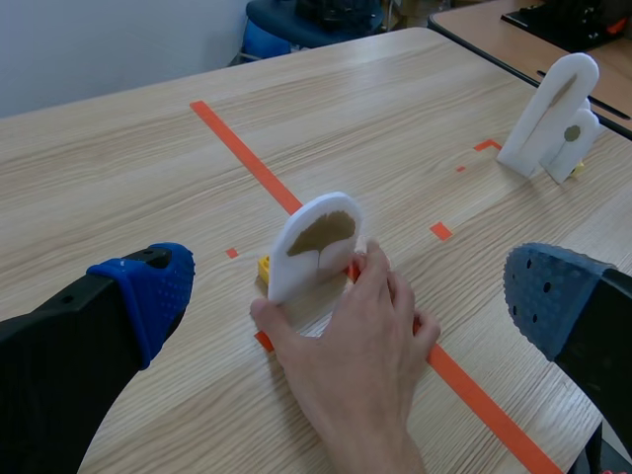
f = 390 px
Prompt: the camera and point (x=264, y=228) more than 900 mm apart?
Response: no

Prompt: distance from camera to point (x=382, y=391)? (in mm) Answer in a sentence.
Response: I'd estimate 241 mm.

Prompt: Please give distance of point (x=545, y=312) from point (x=382, y=391). (in mm) Answer in a sentence.
Response: That's roughly 162 mm.

